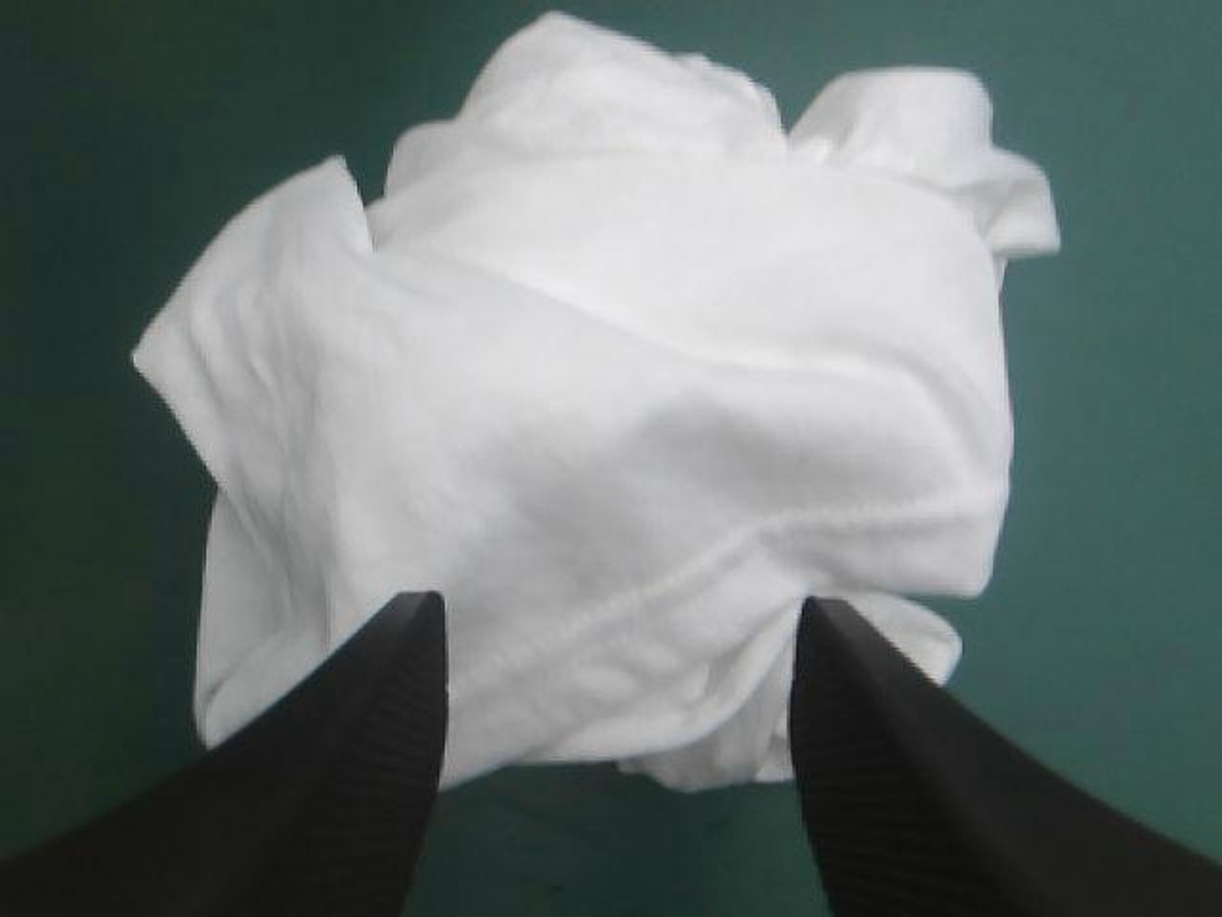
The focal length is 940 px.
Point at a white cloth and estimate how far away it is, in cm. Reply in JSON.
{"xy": [642, 373], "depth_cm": 16.4}
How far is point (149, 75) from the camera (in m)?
0.280
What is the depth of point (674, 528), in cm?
17.3
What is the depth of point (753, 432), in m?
0.167
